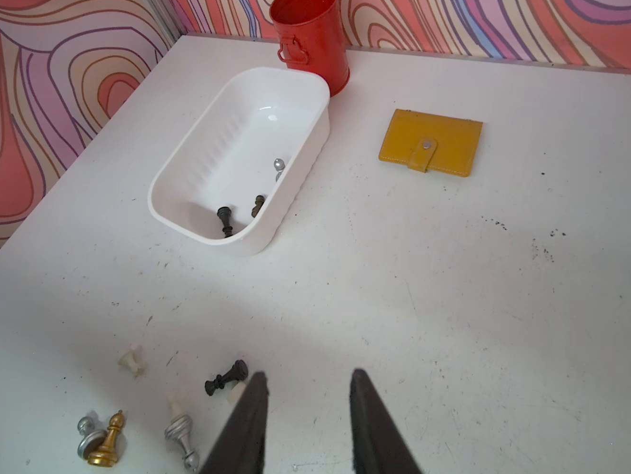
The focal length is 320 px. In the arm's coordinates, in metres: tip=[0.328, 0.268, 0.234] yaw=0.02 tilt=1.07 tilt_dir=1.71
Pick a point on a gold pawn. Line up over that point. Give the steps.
Gold pawn: pixel (102, 458)
Going straight down, the gripper lands at: (368, 418)
Offset right in the picture ≈ -0.246 m
Offset up in the picture ≈ -0.029 m
Picture right, in the arm's axes = (cos(yaw), sin(yaw)) = (cos(0.02), sin(0.02)) = (1.000, 0.020)
Picture up, in the arm's axes = (-sin(yaw), cos(yaw)) = (-0.020, 1.000)
Move = offset right · picture right + offset up · picture up = -0.246 · (1.000, 0.020) + (-0.029) · (-0.020, 1.000) = (-0.245, -0.034) m
New position = tip + move = (0.328, 0.268) + (-0.245, -0.034) = (0.083, 0.234) m
Distance to move = √((-0.245)² + (-0.034)²) = 0.247 m
Lined up before the move (within 0.02 m)? 0.247 ≥ 0.02, so no
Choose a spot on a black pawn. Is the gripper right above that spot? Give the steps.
Black pawn: pixel (235, 375)
Going straight down, the gripper lands at: (368, 418)
Offset right in the picture ≈ -0.124 m
Offset up in the picture ≈ 0.034 m
Picture right, in the arm's axes = (cos(yaw), sin(yaw)) = (cos(0.02), sin(0.02)) = (1.000, 0.020)
Picture up, in the arm's axes = (-sin(yaw), cos(yaw)) = (-0.020, 1.000)
Move = offset right · picture right + offset up · picture up = -0.124 · (1.000, 0.020) + 0.034 · (-0.020, 1.000) = (-0.125, 0.032) m
New position = tip + move = (0.328, 0.268) + (-0.125, 0.032) = (0.203, 0.300) m
Distance to move = √((-0.125)² + 0.032²) = 0.129 m
Lined up (within 0.02 m)? 0.129 ≥ 0.02, so no
